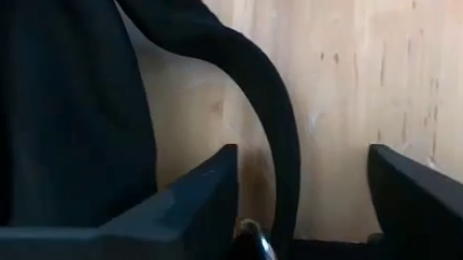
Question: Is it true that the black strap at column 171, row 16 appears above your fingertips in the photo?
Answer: Yes

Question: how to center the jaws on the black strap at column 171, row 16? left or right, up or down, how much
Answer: Left: 4.3 cm and up: 4.2 cm

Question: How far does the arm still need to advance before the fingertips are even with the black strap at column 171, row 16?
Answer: 3.0 cm

